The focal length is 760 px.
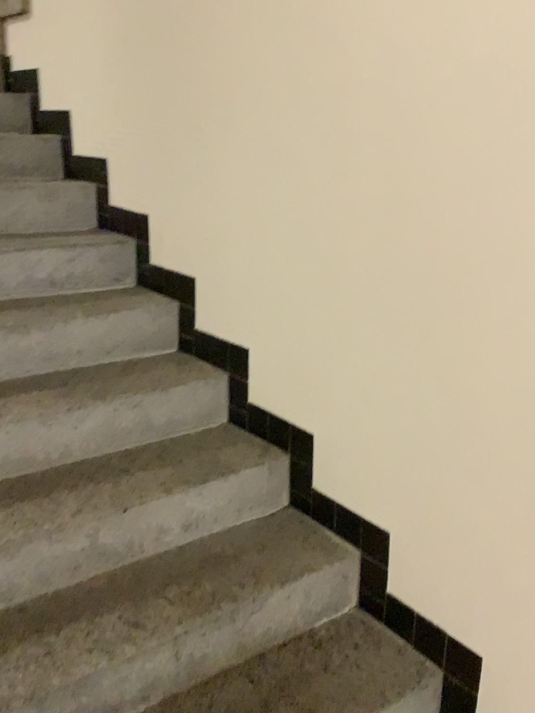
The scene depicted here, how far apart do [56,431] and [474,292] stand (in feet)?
3.72

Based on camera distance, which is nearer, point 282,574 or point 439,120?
point 439,120

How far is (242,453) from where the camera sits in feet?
7.05

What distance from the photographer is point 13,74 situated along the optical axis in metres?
3.38

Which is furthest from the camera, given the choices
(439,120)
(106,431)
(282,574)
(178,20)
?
(178,20)

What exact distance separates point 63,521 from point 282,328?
2.44 feet

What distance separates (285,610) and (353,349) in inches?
25.6

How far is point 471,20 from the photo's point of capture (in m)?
1.42

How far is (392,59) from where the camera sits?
1597 millimetres

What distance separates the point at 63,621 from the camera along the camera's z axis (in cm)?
164

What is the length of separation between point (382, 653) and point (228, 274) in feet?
3.64

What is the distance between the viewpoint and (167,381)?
2237 mm

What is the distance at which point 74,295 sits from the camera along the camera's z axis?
248 centimetres

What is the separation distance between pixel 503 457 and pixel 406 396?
0.92 ft

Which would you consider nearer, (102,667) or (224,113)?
(102,667)

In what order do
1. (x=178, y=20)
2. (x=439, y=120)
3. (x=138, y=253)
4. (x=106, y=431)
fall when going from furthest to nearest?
1. (x=138, y=253)
2. (x=178, y=20)
3. (x=106, y=431)
4. (x=439, y=120)

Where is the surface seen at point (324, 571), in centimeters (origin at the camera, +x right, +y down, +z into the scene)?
(14, 53, 187)

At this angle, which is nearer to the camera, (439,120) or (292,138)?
(439,120)

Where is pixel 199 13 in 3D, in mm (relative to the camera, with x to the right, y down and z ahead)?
(-191, -965, 2151)

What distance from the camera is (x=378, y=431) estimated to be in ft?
5.97

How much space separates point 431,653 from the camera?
178cm

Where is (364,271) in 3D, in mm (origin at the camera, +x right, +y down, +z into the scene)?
(226, -200, 1775)

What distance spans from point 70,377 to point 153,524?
60 centimetres
